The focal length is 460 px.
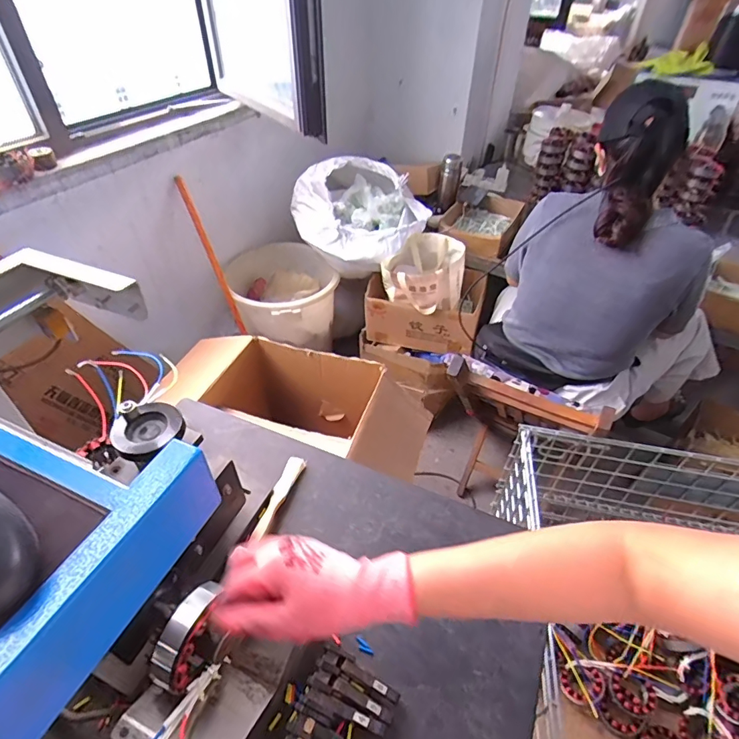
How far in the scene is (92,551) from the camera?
0.605ft

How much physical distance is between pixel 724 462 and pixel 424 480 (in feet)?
2.644

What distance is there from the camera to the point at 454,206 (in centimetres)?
152.4

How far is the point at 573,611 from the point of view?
0.350 meters

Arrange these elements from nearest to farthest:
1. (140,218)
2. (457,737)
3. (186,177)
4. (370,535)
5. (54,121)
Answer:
(457,737) → (370,535) → (54,121) → (140,218) → (186,177)

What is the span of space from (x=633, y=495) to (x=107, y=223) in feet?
4.717

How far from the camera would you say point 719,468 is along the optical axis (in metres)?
0.889

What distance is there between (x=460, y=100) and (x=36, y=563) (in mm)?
2223

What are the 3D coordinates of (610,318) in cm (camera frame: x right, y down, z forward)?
(52.1, -10.9, 98.7)

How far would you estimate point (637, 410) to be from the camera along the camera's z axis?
1410mm

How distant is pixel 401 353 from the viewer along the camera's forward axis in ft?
5.064

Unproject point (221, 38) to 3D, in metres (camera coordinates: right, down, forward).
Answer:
(-0.418, -0.937, 1.291)

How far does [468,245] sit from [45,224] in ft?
3.733

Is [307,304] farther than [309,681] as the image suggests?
Yes

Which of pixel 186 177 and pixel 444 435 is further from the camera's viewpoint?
pixel 444 435

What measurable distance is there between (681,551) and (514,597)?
0.123 m

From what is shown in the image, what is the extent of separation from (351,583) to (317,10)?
1.152 metres

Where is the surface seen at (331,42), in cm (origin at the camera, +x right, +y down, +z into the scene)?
(-17.1, -145.5, 203.0)

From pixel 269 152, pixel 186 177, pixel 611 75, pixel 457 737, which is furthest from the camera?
pixel 611 75

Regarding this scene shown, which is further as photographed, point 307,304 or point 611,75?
point 611,75

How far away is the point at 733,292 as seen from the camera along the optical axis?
4.123 ft

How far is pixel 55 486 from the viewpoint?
0.205m

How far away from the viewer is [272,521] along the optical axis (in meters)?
0.586
